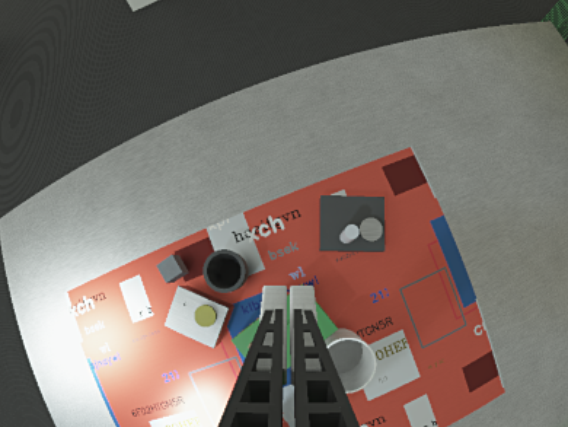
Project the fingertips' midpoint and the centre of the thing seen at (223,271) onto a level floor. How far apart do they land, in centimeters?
9
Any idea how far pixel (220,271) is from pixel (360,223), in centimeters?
20
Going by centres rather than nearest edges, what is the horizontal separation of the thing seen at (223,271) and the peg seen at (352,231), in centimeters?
16
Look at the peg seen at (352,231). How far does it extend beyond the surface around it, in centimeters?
5
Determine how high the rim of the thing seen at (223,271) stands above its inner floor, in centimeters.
5
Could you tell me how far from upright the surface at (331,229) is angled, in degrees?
90
